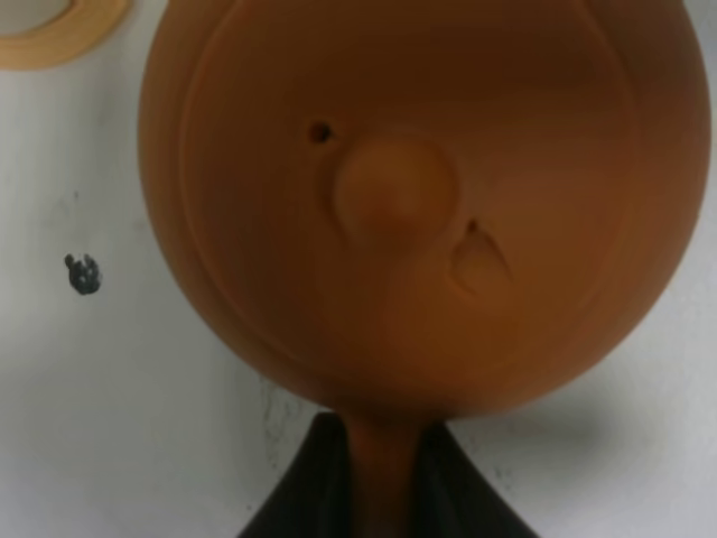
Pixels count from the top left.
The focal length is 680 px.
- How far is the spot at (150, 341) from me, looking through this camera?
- About 17.9 centimetres
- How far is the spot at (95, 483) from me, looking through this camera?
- About 18.8 centimetres
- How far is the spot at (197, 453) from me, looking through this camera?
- About 18.1 centimetres
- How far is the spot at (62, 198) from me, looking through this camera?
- About 17.9 centimetres
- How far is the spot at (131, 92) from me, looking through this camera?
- About 17.0 centimetres
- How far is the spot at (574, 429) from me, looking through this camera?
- About 15.9 centimetres
